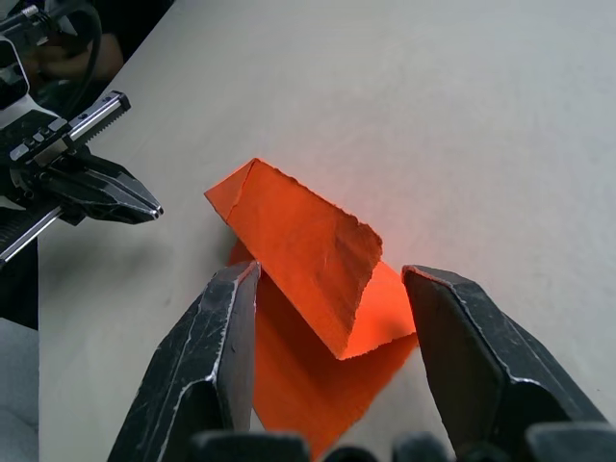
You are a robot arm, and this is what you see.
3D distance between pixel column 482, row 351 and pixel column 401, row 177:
10.6 cm
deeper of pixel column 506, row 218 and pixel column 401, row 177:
pixel column 401, row 177
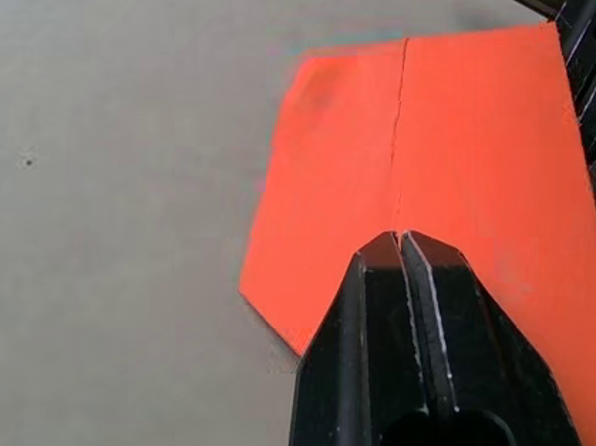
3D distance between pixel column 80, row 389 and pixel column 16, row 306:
2.3 cm
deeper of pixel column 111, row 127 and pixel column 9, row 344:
pixel column 111, row 127
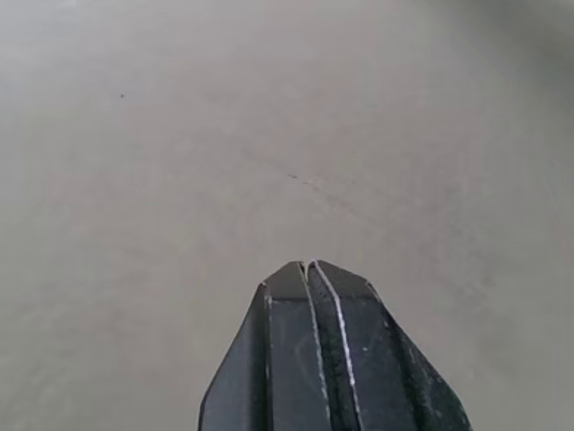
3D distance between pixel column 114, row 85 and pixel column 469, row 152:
15.7 cm
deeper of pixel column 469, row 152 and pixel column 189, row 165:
pixel column 469, row 152
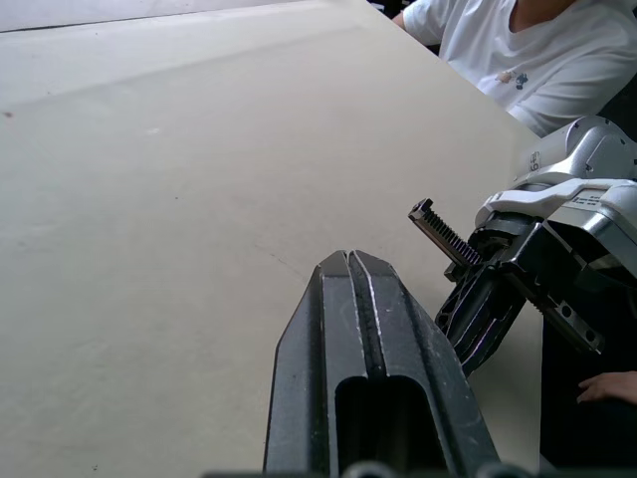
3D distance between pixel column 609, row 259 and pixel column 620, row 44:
73.6 cm
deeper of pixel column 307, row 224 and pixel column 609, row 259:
pixel column 307, row 224
